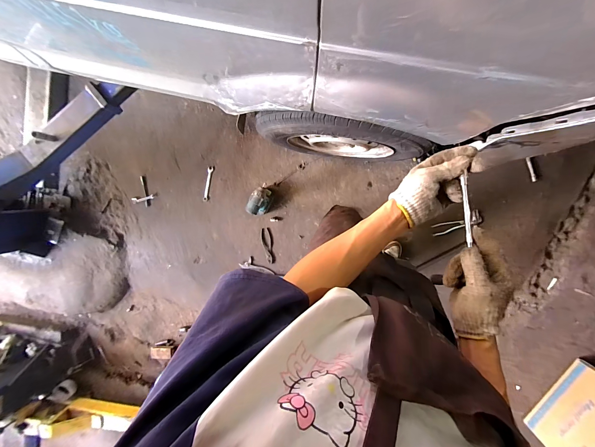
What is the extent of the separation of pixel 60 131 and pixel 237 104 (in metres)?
1.023

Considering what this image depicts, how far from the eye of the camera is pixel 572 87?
14.78 inches

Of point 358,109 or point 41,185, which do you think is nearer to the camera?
point 358,109

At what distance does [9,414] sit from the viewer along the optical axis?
1415 mm

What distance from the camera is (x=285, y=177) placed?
146.6 cm

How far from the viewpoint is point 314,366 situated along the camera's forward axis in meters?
0.247

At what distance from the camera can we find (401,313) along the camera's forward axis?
328 millimetres

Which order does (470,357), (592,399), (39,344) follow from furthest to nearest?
(39,344) > (592,399) > (470,357)

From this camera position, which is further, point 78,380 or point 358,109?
point 78,380

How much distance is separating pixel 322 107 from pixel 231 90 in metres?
0.234

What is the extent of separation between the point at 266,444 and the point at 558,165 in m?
1.878

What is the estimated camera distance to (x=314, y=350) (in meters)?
0.263

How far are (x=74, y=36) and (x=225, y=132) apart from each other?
3.158 feet

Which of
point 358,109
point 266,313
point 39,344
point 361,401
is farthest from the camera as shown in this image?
point 39,344

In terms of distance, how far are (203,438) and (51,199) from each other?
2234mm

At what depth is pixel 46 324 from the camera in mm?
1870

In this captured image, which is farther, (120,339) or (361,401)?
(120,339)

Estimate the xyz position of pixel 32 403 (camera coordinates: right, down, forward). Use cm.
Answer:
(-152.6, 103.4, 151.3)

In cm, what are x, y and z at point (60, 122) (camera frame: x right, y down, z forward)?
(-102.9, -43.7, 113.7)

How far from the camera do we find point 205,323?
277 millimetres

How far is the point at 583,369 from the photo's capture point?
1419 mm

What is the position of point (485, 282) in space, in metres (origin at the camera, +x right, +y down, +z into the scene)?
(0.265, 0.083, 0.370)

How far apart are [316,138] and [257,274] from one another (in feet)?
2.367
